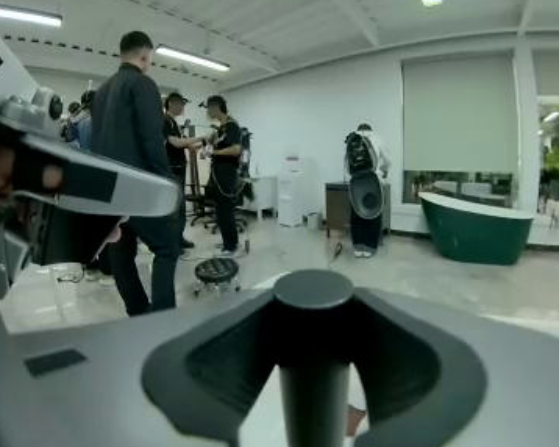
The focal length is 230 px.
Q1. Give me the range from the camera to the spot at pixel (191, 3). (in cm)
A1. 194.8 cm.

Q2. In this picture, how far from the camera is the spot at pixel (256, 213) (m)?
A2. 4.462 m.

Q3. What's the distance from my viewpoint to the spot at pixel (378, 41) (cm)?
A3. 230.8 cm.

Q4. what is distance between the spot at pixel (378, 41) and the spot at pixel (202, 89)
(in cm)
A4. 366.7 cm.

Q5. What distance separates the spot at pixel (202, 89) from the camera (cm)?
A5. 439.4 cm.

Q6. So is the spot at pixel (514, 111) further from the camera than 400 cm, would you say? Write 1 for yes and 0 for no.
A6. 0

